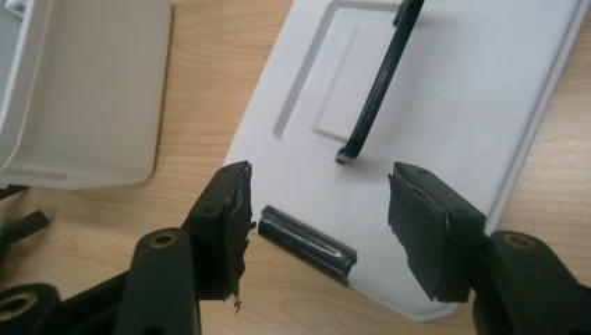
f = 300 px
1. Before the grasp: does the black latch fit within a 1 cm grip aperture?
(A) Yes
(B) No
B
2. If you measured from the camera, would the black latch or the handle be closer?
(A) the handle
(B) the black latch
A
